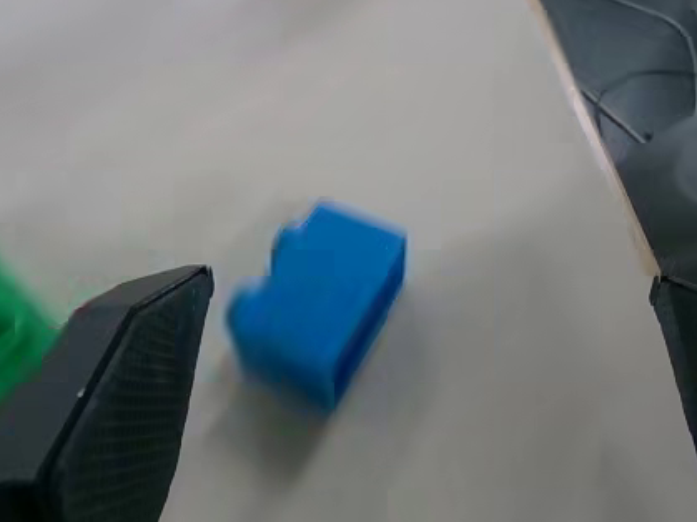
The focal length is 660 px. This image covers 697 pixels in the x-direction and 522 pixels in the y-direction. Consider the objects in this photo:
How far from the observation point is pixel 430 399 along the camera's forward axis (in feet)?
0.376

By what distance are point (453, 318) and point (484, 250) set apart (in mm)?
17

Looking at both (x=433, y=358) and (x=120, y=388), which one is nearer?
(x=120, y=388)

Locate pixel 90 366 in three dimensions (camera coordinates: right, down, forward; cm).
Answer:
(-2.6, 1.1, 6.9)

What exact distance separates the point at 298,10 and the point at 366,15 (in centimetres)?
2.0

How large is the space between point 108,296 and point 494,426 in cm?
6.5

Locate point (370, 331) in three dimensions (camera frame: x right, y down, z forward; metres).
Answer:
(0.004, 0.013, 0.120)

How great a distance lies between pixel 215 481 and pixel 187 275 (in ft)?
0.119

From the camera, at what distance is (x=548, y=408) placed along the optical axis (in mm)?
109

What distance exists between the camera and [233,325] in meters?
0.115

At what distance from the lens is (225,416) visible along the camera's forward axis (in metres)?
0.117

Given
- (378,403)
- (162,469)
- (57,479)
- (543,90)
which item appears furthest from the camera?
(543,90)

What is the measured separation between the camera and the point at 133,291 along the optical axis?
8.8 centimetres

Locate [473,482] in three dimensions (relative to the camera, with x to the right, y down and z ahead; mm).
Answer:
(20, 36, 105)

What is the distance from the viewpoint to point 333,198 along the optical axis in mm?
142

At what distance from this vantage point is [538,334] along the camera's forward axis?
0.388 ft

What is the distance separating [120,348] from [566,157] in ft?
0.363

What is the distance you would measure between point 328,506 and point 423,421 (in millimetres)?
21

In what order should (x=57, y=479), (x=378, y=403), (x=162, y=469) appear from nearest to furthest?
(x=57, y=479) → (x=162, y=469) → (x=378, y=403)

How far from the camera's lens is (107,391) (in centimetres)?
6.7

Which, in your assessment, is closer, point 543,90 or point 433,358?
point 433,358

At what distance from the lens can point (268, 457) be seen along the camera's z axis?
0.366 ft

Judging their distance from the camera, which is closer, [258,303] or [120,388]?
[120,388]
